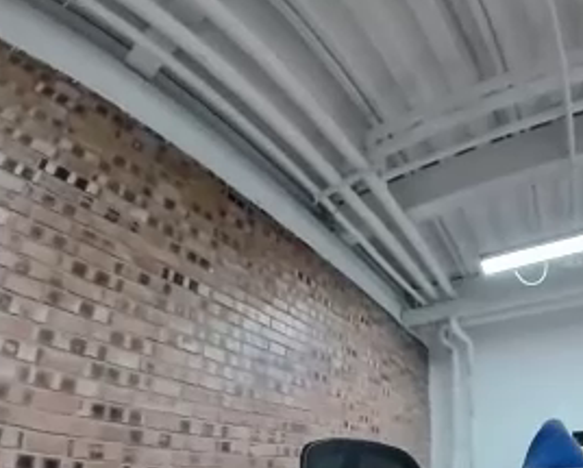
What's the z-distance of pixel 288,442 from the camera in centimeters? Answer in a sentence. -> It's 135cm away.
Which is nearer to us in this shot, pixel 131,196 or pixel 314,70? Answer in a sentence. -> That would be pixel 131,196.
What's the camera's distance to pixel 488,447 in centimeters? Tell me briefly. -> 237cm, roughly.
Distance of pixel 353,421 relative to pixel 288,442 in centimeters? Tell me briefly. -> Looks like 68cm.
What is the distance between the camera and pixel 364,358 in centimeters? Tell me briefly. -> Around 220cm.
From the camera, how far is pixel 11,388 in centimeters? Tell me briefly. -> Close to 66cm.
